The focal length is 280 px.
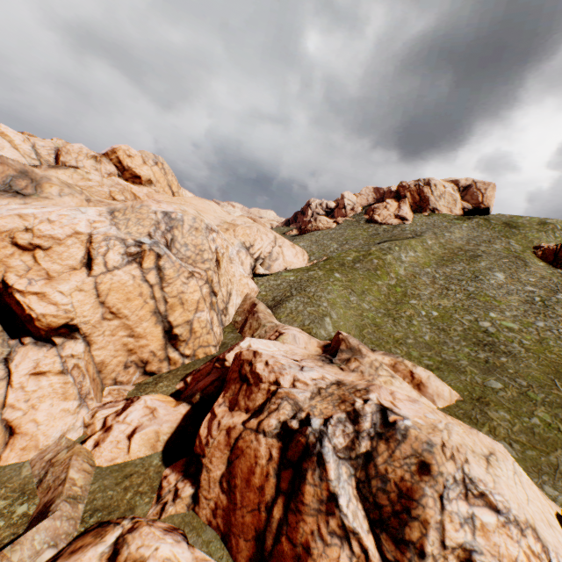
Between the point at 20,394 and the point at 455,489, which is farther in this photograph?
the point at 20,394

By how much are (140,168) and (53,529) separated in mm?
45125

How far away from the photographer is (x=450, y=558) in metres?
9.75

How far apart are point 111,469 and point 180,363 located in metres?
11.0

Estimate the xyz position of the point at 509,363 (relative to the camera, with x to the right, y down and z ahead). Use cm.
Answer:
(2255, 818, 2770)

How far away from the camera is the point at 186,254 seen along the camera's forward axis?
27625mm

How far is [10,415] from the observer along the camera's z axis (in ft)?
57.6

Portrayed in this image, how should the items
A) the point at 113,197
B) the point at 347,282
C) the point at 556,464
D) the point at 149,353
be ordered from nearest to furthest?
1. the point at 556,464
2. the point at 149,353
3. the point at 113,197
4. the point at 347,282

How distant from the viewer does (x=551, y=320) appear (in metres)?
35.5

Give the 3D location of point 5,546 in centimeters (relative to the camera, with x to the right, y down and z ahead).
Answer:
(-1207, 1165, 1232)

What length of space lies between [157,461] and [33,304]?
43.2ft

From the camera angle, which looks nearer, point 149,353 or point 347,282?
point 149,353

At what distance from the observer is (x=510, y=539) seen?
33.4 feet

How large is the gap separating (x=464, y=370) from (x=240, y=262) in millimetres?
29008

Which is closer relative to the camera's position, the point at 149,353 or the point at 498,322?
the point at 149,353

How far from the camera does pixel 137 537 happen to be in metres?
11.9

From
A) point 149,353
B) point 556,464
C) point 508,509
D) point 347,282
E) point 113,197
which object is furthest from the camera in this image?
point 347,282

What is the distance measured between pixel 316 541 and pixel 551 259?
66814 millimetres

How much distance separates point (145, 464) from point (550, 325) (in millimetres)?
44975

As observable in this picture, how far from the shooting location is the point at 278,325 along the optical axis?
30953mm

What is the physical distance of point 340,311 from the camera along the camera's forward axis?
1414 inches

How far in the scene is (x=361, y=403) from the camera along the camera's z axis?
45.4 feet

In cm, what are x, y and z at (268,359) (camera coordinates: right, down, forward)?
(-80, 495, 1770)
